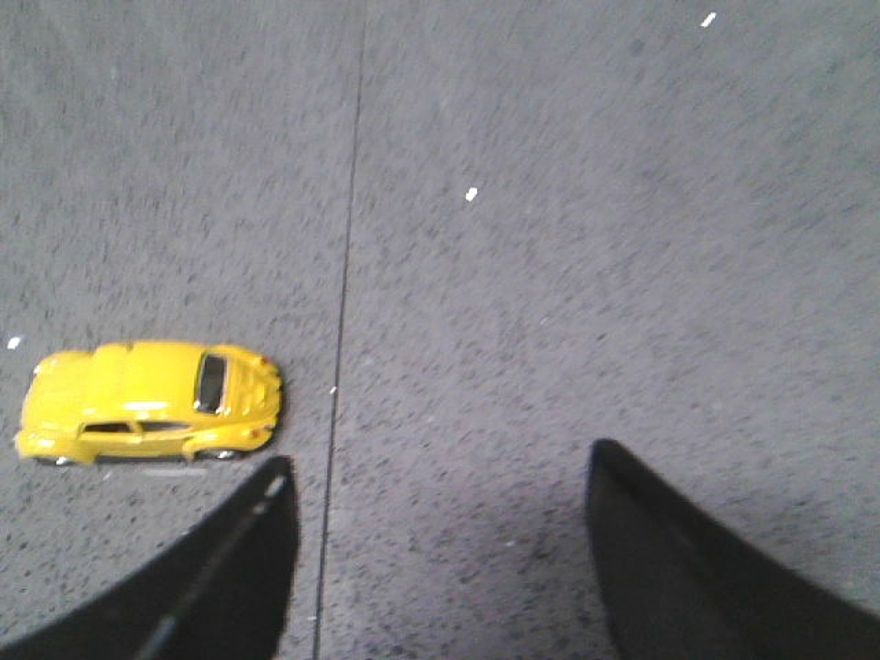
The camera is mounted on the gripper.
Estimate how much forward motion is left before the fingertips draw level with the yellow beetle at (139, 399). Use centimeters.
13.7 centimeters.
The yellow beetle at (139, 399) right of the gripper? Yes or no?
No.
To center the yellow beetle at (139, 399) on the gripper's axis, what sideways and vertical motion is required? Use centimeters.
Left 11.9 centimeters, down 5.3 centimeters.
